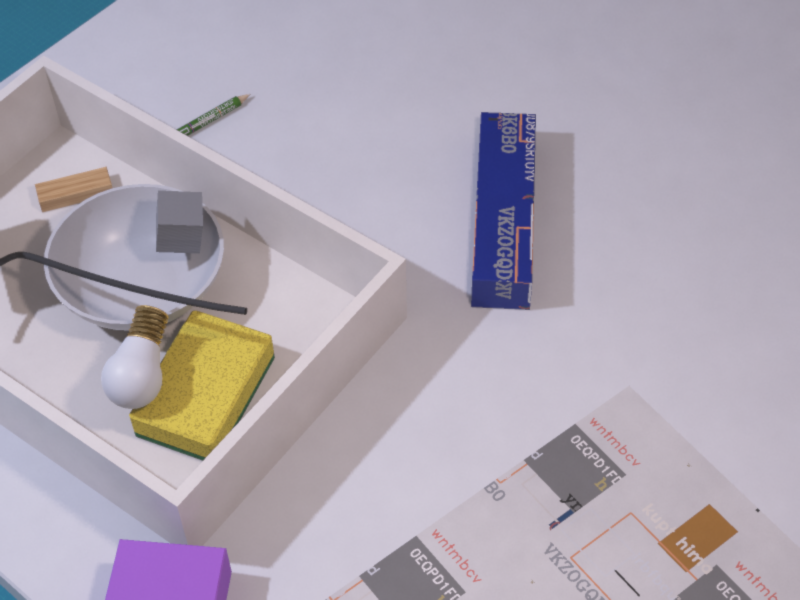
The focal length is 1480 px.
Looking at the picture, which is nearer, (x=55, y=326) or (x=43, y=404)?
(x=43, y=404)

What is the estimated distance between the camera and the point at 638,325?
1164 mm

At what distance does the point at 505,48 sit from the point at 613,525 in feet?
1.624

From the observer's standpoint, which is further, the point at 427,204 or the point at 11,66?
the point at 11,66

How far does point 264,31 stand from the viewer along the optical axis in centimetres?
137.3

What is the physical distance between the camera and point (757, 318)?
3.826 ft

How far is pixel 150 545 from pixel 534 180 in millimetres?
434

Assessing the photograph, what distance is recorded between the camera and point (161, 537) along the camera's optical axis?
3.473 ft

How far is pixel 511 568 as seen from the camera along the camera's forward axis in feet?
3.409

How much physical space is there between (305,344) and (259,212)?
11.6 centimetres

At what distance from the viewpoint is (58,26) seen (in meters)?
2.264

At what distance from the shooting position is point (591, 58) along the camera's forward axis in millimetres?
1345

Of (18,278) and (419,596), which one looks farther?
(18,278)

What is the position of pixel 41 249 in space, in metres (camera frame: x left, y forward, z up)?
(0.296, 1.217, 0.042)

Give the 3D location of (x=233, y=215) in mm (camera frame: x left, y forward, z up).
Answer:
(137, 1216, 70)

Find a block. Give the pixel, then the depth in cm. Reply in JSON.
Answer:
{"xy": [179, 222], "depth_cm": 114.5}

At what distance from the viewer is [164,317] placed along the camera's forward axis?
1089mm
